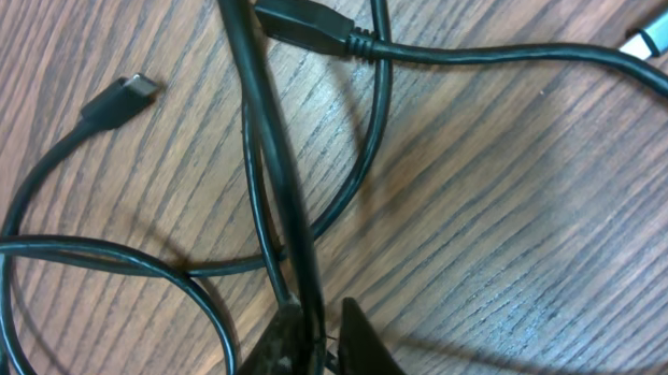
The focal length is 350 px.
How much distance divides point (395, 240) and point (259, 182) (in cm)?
5.2

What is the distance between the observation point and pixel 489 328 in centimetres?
12.2

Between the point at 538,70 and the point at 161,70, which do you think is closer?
the point at 538,70

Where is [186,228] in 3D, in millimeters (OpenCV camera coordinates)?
(-57, 16, 134)

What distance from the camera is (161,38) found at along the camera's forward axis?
0.123 meters

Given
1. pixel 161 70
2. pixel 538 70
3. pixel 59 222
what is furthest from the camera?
pixel 59 222

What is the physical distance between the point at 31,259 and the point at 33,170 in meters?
0.042

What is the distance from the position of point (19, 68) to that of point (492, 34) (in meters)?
0.175

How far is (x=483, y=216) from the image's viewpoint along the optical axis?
0.115 m

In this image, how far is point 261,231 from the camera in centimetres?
12.6

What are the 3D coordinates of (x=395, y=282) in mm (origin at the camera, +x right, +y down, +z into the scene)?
(22, 34, 124)

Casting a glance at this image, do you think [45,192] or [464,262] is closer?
[464,262]

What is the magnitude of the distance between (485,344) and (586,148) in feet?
0.239

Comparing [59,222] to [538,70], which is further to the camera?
[59,222]

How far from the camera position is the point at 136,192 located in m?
0.136

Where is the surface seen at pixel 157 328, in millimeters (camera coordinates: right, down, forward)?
(-75, 60, 146)

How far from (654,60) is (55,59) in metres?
0.201

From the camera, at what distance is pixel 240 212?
5.08 inches

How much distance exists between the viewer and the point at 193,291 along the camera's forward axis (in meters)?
0.135

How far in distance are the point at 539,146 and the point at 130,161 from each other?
14.5cm

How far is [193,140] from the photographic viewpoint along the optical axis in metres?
0.127

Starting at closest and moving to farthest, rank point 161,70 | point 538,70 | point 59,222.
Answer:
1. point 538,70
2. point 161,70
3. point 59,222

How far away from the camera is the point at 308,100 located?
118 millimetres
